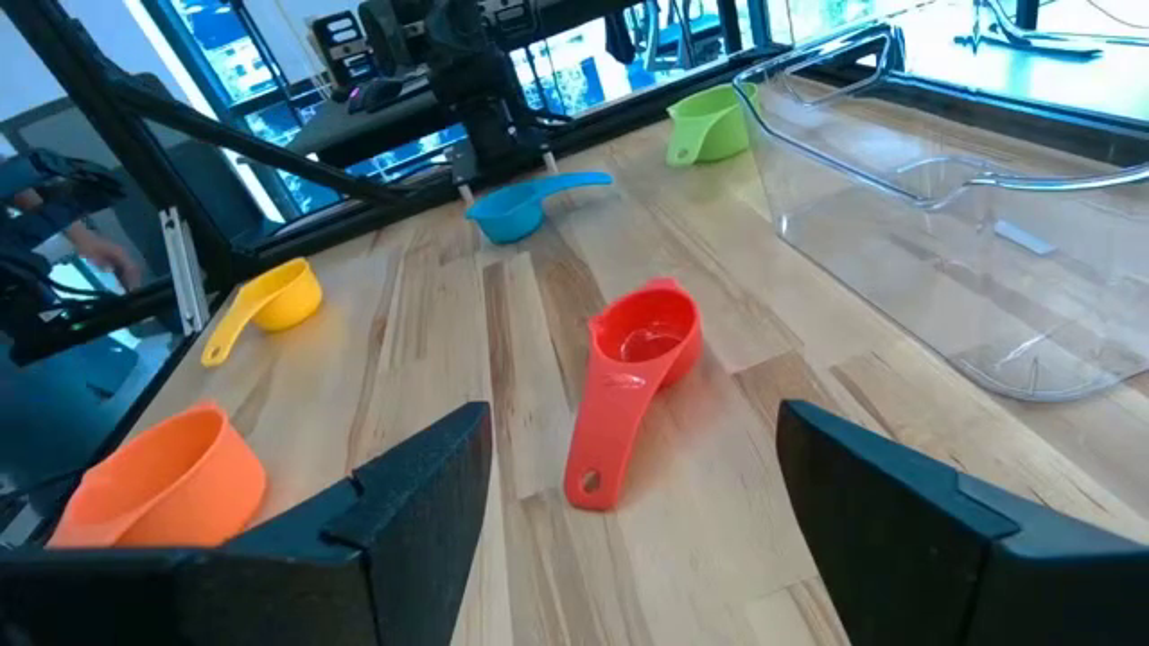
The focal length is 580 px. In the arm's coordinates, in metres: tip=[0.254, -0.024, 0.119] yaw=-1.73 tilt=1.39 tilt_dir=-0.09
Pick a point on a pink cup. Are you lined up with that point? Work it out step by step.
Pink cup: pixel (629, 375)
Where the gripper would land if lowered straight down: below the image
Gap right in the image ≈ -0.021 m
Gap up in the image ≈ 0.152 m
Image right, in the arm's axes = (cos(yaw), sin(yaw)) = (cos(-1.73), sin(-1.73)) = (-0.159, -0.987)
Image up, in the arm's axes = (-sin(yaw), cos(yaw)) = (0.987, -0.159)
Move = gap right × image right + gap up × image up = -0.021 × (-0.159, -0.987) + 0.152 × (0.987, -0.159) = (0.153, -0.003) m
Goal = tip + move = (0.254, -0.024) + (0.153, -0.003) = (0.407, -0.027) m
Distance to move = √(0.153² + (-0.003)²) = 0.153 m
Lined up (within 0.02 m)? 0.153 ≥ 0.02, so no
